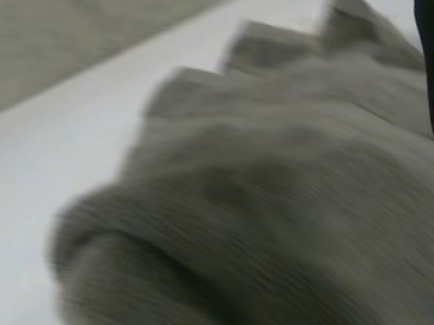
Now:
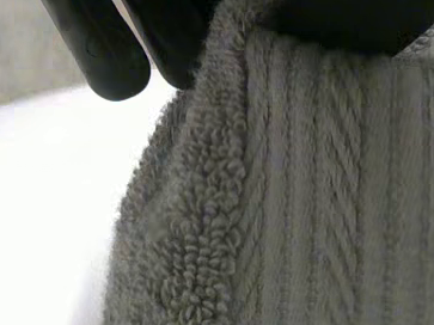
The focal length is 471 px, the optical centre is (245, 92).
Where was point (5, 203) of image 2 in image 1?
out of view
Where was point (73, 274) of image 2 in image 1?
out of view
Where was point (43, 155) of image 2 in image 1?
out of view
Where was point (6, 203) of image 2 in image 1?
out of view
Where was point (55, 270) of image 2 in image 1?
out of view
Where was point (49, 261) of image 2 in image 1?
out of view
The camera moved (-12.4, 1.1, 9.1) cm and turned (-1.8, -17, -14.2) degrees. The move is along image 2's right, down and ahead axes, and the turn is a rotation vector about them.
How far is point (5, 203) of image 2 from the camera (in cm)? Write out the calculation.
In image 1: out of view, so can't triangulate
Depth ≈ 37.5 cm
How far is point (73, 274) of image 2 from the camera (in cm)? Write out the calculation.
In image 1: out of view, so can't triangulate
Depth ≈ 27.9 cm
